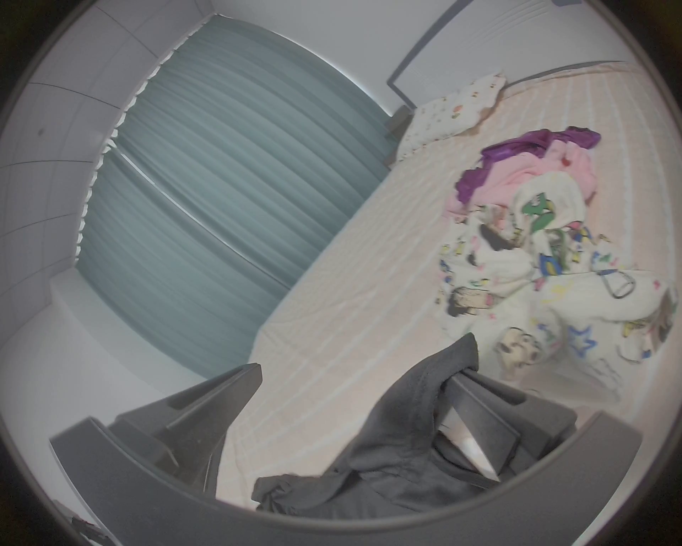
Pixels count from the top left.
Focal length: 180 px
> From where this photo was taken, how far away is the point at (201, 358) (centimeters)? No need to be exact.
163 cm
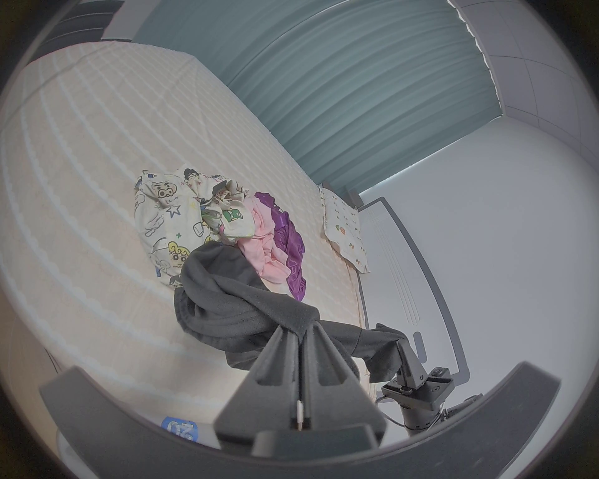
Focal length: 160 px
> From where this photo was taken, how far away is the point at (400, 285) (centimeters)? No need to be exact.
82 cm
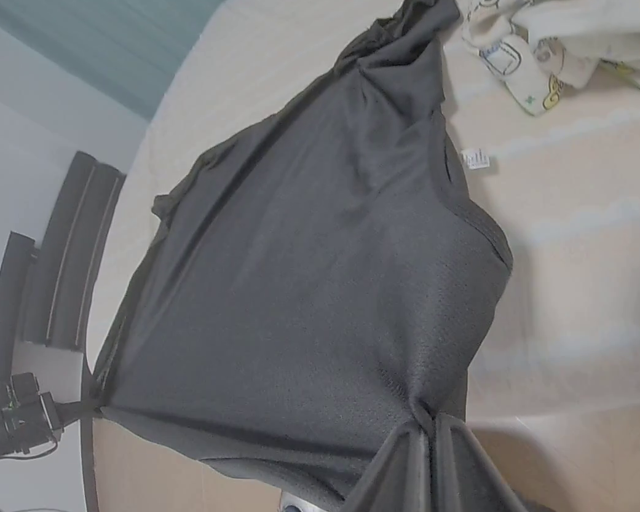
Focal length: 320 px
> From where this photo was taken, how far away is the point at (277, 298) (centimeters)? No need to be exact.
28 cm
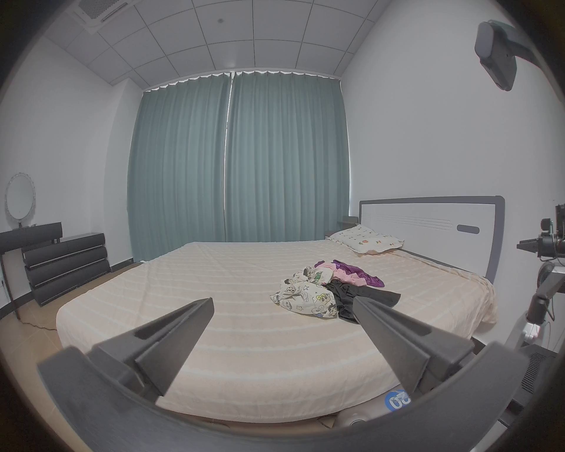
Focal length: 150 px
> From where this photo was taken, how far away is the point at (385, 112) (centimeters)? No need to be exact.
112 cm
